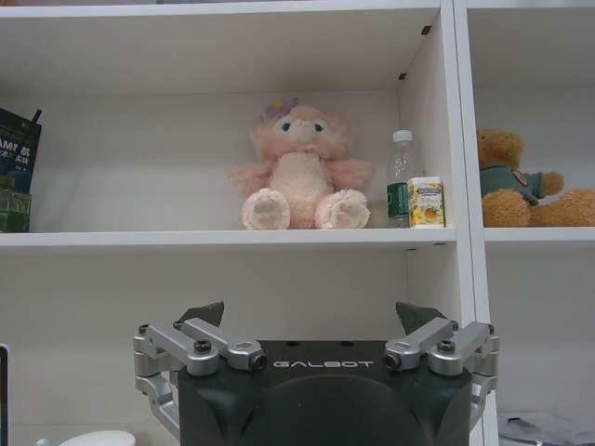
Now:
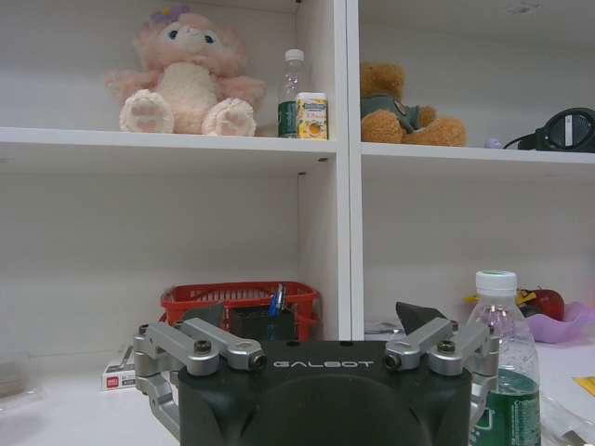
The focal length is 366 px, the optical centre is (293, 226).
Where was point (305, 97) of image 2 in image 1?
[419, 181]
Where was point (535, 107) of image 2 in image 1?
out of view
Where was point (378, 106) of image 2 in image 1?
[498, 182]
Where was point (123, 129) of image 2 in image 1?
[246, 226]
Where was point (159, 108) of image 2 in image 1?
[278, 205]
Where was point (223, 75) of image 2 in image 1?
[332, 159]
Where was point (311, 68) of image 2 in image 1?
[420, 144]
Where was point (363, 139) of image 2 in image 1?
[485, 224]
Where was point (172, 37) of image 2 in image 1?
[285, 130]
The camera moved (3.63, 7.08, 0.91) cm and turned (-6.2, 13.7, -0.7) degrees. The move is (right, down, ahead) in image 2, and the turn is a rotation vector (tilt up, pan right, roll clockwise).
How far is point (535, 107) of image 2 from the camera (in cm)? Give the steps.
Match in image 1: out of view, so can't triangulate
Depth by eye ≈ 89.2 cm
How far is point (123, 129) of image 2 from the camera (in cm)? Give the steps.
Match in image 1: (246, 226)
Lens distortion: small
With the camera's turn undone = (246, 226) rotated by (6.2, -13.7, 0.7) degrees = (152, 184)
Disparity in y = 184 - 129 = 55 px
Pixels from centre = 184 - 226 = -42 px
Depth = (focal length * move down - pixels from centre * move ahead) / disparity = (366 * 7.08 - (-42) * 0.91) / 55 = (2591.28 - (-38.22)) / 55 = 2629.5 / 55 = 47.8 cm
